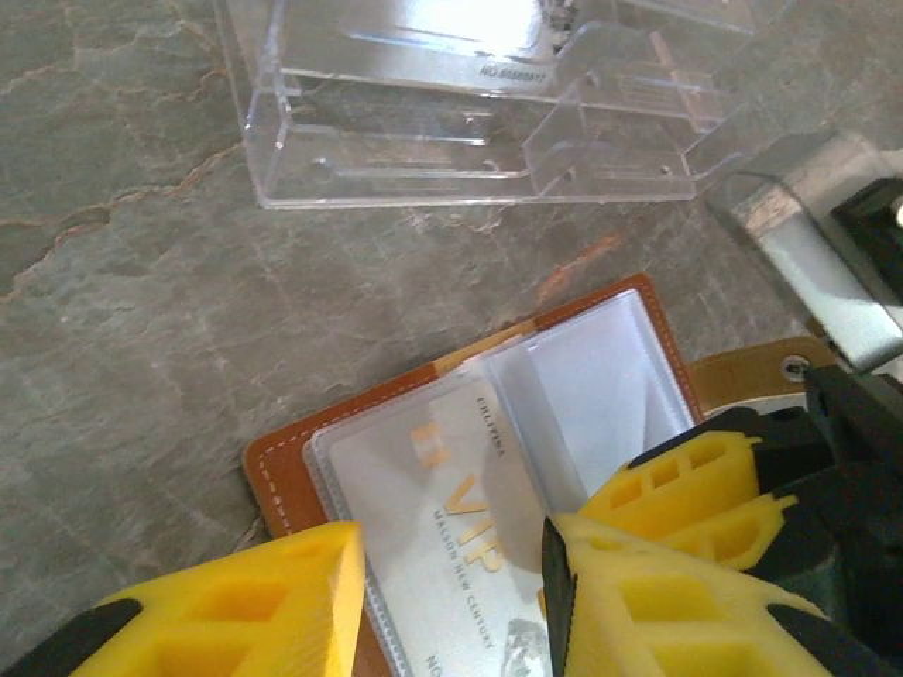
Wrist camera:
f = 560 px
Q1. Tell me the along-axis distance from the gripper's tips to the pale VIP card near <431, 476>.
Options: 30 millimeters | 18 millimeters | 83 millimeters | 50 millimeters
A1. 50 millimeters

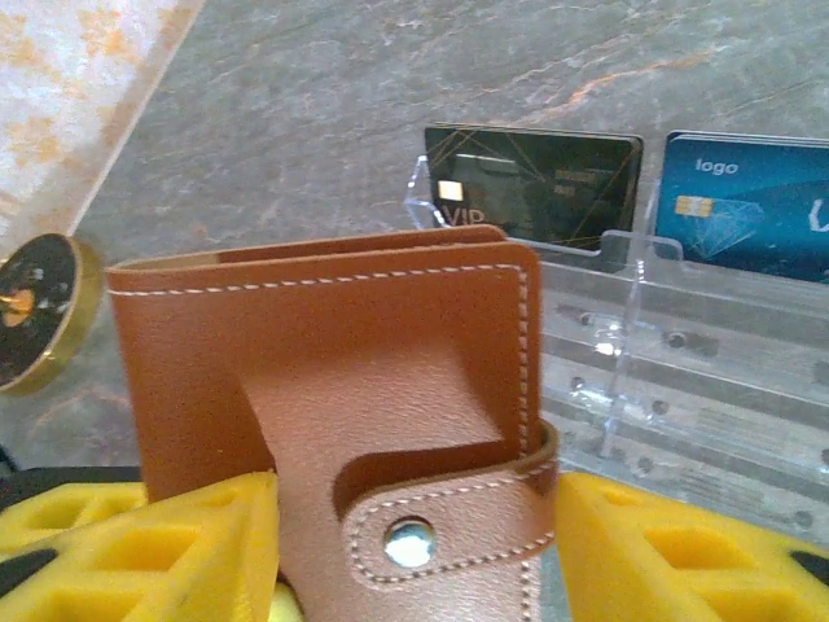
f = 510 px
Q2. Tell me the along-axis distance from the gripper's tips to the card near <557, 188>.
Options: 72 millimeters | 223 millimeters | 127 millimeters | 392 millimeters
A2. 127 millimeters

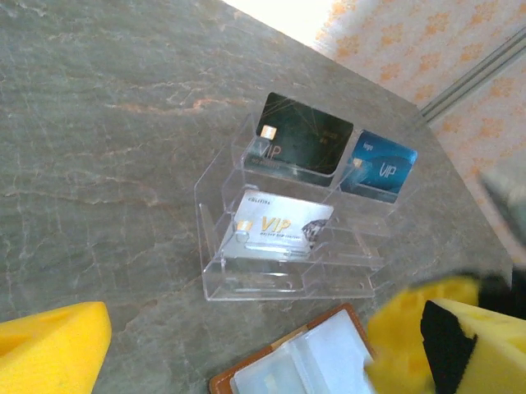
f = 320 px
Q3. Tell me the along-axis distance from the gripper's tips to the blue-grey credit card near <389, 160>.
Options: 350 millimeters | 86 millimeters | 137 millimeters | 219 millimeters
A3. 219 millimeters

